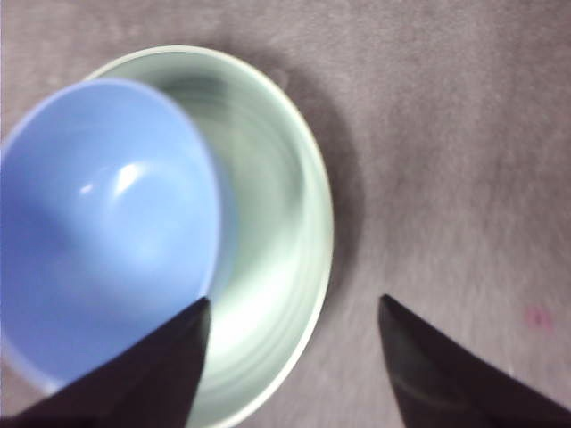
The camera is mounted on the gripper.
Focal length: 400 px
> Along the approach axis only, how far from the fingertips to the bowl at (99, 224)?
Depth-wise, along the approach, the bowl at (99, 224) lies in front of the fingers by 0.120 m.
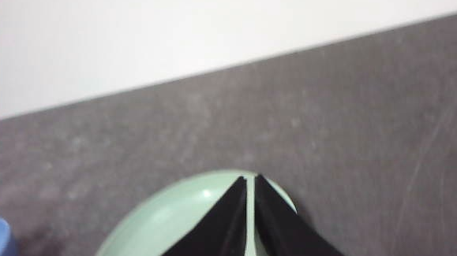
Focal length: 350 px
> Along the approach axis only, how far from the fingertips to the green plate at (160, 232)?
Depth-wise, along the approach, the green plate at (160, 232) lies in front of the fingers by 0.199 m.
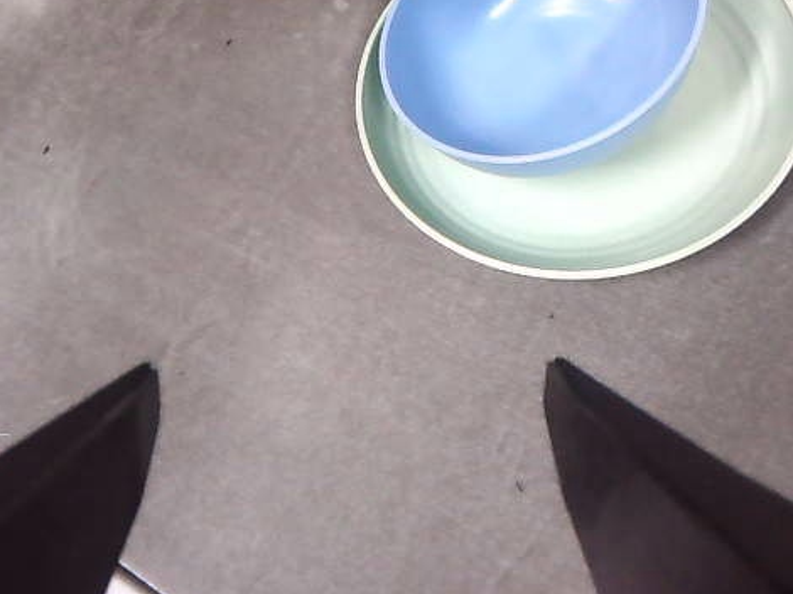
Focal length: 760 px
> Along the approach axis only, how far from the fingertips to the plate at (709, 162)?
Depth-wise, along the approach, the plate at (709, 162) lies in front of the fingers by 0.212 m.
